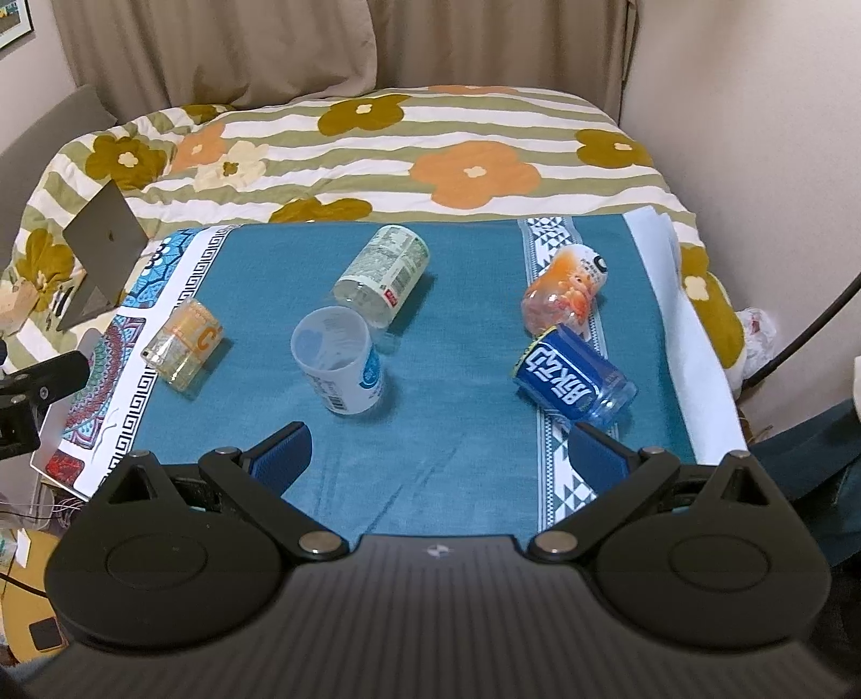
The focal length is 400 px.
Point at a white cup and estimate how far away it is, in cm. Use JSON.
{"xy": [339, 366], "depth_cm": 28.8}
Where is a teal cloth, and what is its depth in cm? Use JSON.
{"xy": [458, 430], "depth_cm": 32.0}
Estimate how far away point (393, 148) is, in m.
0.930
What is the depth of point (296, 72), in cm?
119.5
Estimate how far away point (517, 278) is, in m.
0.416
